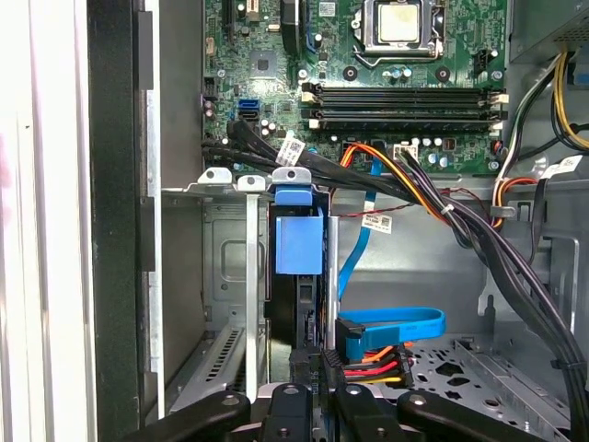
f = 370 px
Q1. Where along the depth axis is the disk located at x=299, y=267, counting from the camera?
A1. around 166 mm

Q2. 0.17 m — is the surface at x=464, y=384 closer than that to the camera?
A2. no

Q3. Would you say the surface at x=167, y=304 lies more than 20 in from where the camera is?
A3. no

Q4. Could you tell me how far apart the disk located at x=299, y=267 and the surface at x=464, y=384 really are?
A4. around 173 mm

